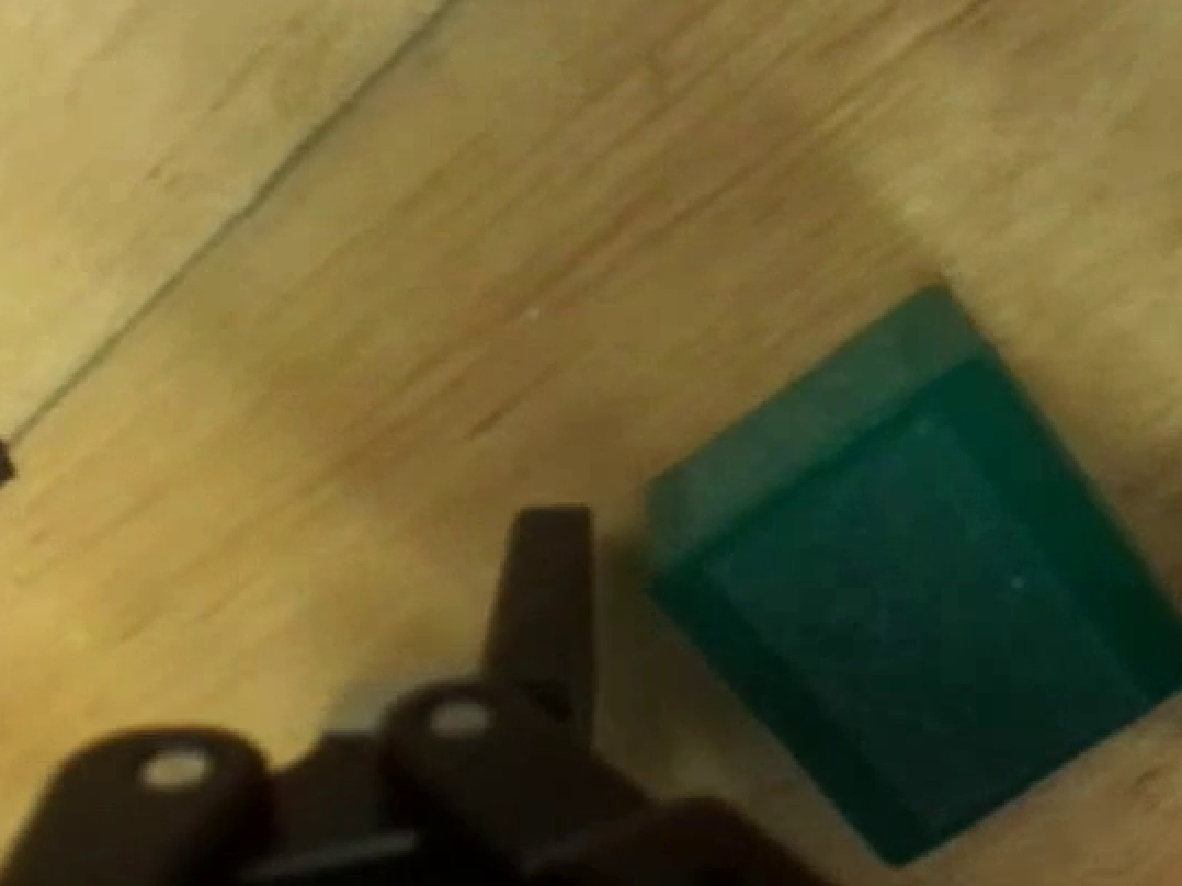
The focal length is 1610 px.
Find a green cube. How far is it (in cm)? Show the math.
Position in the image: (926, 588)
Edges: (770, 397), (1042, 779)
Size in pixels = sqrt((1042 - 770)^2 + (779 - 397)^2) = 469 px
Real size ≈ 4.6 cm
Depth = focal length * real size / size in pixels = 1610 * 4.6 / 469 = 15.8 cm
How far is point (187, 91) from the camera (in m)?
0.156
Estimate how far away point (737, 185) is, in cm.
15.8
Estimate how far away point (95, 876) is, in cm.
9.8
